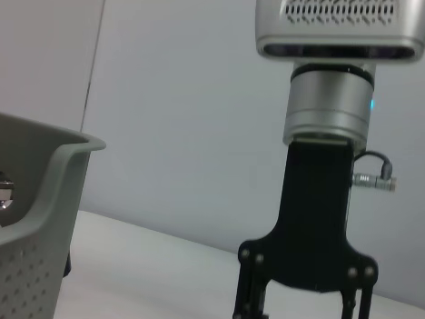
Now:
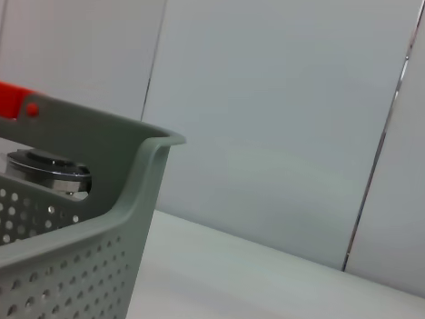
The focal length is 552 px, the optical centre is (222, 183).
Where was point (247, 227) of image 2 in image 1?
[192, 229]
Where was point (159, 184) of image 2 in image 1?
[80, 190]
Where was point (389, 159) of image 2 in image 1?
hidden
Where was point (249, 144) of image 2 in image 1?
[191, 147]
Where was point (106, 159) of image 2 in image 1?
[28, 166]
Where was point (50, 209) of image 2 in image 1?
out of view
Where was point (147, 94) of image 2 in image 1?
[87, 98]
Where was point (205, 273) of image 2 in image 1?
[148, 276]
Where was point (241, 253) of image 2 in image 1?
[185, 255]
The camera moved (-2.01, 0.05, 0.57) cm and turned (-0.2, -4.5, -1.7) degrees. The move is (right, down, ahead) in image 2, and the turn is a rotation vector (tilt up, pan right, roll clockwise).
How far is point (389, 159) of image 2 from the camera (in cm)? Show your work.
In image 1: hidden, so can't triangulate
Depth by eye ≈ 83.0 cm
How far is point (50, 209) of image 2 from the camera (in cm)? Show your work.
In image 1: out of view, so can't triangulate
Depth by eye ≈ 38.1 cm
